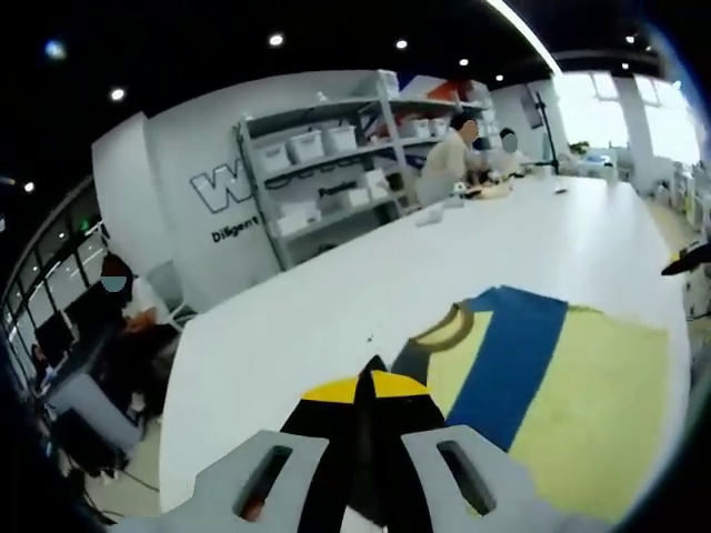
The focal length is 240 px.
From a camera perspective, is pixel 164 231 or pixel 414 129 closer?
pixel 164 231

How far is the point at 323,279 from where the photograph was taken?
723mm

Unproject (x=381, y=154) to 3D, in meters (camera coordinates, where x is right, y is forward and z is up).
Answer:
(0.282, 2.909, 1.482)

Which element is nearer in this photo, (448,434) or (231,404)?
(448,434)

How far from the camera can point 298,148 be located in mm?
1819

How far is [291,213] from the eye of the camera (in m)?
2.134

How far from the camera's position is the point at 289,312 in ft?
1.921

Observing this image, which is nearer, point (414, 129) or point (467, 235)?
point (467, 235)

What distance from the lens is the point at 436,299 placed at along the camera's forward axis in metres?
0.459

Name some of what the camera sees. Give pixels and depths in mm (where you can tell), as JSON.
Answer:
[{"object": "pale yellow knit garment", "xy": [589, 388]}, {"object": "dark grey sleeve", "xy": [410, 356], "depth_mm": 336}]

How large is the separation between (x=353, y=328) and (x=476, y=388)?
0.868ft

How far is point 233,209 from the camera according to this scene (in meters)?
2.149

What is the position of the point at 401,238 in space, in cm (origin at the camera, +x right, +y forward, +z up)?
(15.3, 86.7, 10.3)

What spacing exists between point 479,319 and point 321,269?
569 mm

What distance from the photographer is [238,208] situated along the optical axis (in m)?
2.173

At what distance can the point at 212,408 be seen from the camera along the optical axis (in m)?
0.312

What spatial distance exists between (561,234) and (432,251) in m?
0.420

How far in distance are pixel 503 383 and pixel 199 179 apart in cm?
266.7
